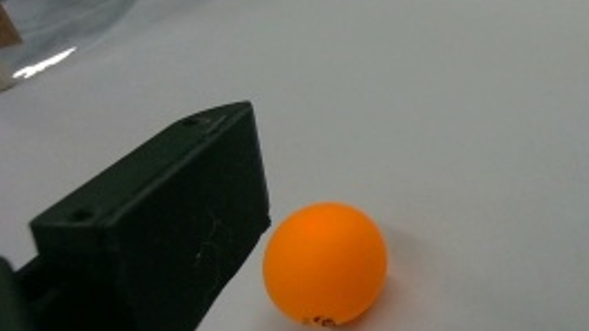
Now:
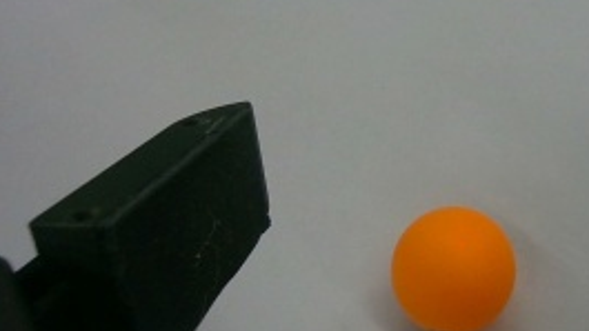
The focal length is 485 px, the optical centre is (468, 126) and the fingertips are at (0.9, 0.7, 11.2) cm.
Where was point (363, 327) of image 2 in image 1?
out of view
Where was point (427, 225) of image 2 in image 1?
[294, 220]
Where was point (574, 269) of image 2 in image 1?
[454, 251]
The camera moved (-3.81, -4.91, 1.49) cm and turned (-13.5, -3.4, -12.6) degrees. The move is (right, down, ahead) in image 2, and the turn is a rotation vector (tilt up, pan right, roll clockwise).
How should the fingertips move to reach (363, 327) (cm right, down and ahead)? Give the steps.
Match in image 1: out of view, so can't triangulate
Estimated depth ≈ 16.2 cm
Right of the camera = (x - centre x) · depth / focal length = (363 - 468) · 16.2 / 485 = -3.5 cm
Down from the camera = (y - centre y) · depth / focal length = (327 - 126) · 16.2 / 485 = 6.7 cm
Offset = (right, down, depth) - fingertips = (-3.5, 6.7, 16.2) - (0.9, 0.7, 11.2) = (-4.4, 6.0, 5.0) cm
Between the fingers? no
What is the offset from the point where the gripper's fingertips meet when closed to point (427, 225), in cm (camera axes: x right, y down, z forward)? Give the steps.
Match in image 1: (294, 220)
Lens distortion: small
Corrected for the turn = (294, 220) rotated by (13.5, 3.4, 12.6) degrees = (324, 69)
Parallax in y = 69 - 225 = -156 px
Pixels from centre = 69 - 126 = -57 px
Depth = (focal length · move down - pixels from centre · move ahead) / parallax = (485 · (-4.91) - (-57) · 1.49) / (-156) = (-2381.35 - (-84.93)) / (-156) = -2296.42 / (-156) = 14.7 cm
Right of the camera = (x - centre x) · depth / focal length = (427 - 468) · 14.7 / 485 = -1.2 cm
Down from the camera = (y - centre y) · depth / focal length = (225 - 126) · 14.7 / 485 = 3.0 cm
Offset = (right, down, depth) - fingertips = (-1.2, 3.0, 14.7) - (0.9, 0.7, 11.2) = (-2.1, 2.3, 3.5) cm
Between the fingers? no
